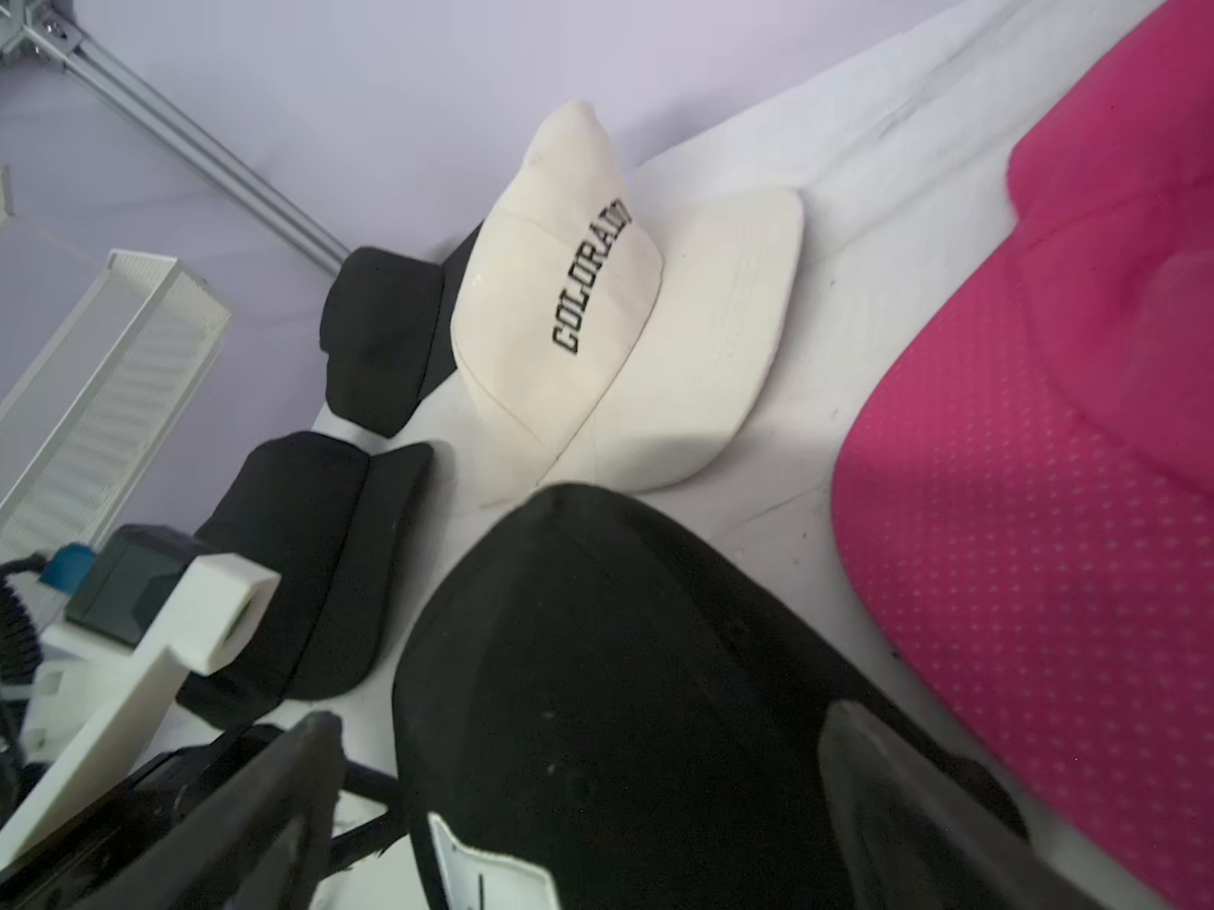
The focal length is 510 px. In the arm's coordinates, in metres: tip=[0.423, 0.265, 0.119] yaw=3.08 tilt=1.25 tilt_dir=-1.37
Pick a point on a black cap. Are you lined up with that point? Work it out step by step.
Black cap: at (391, 298)
Spot straight below the gripper: (676, 767)
Gap right in the picture: about -0.239 m
Gap up in the picture: about 0.369 m
Picture right, in the arm's axes = (cos(yaw), sin(yaw)) = (cos(3.08), sin(3.08)) = (-0.998, 0.062)
Picture up, in the arm's axes = (-sin(yaw), cos(yaw)) = (-0.062, -0.998)
Move = gap right * picture right + gap up * picture up = -0.239 * (-0.998, 0.062) + 0.369 * (-0.062, -0.998) = (0.216, -0.383) m
New position = tip + move = (0.423, 0.265) + (0.216, -0.383) = (0.639, -0.118) m
Length of the move = sqrt(0.216^2 + (-0.383)^2) = 0.440 m
Lined up (within 0.02 m)? 0.440 >= 0.02, so no
